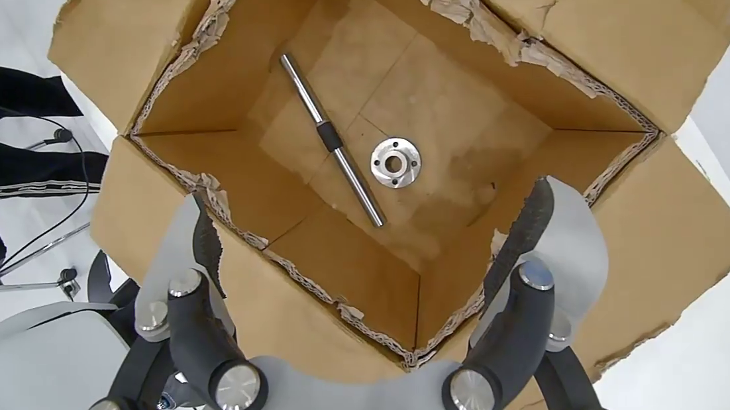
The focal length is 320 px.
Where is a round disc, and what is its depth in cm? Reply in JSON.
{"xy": [394, 164], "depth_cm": 36.7}
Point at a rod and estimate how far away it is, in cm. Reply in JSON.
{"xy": [331, 140], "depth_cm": 36.8}
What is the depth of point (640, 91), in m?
0.177
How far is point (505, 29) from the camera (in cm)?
19.7
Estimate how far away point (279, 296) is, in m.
0.254
